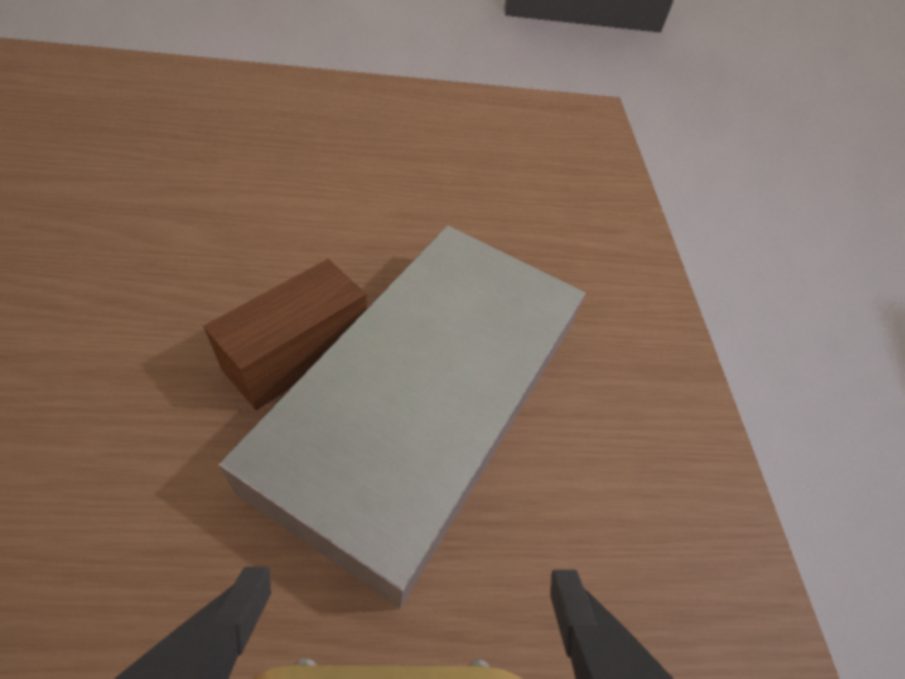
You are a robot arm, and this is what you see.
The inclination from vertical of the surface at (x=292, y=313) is 90 deg.
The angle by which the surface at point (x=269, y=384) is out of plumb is 0 deg.
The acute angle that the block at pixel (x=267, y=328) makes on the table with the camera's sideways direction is 44 deg.
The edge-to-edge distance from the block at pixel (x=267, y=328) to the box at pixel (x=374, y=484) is 5 millimetres.
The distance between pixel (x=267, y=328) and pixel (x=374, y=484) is 127 millimetres.
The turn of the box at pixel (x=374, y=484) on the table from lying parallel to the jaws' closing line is 59 deg.
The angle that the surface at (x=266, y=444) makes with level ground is 0 deg.
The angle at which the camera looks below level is 53 deg.
